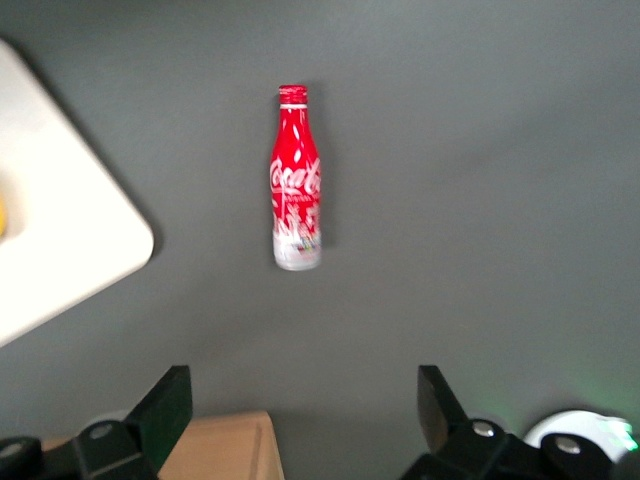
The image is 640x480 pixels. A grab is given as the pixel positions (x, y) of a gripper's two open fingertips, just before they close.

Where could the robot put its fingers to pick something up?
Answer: [[261, 180], [329, 180]]

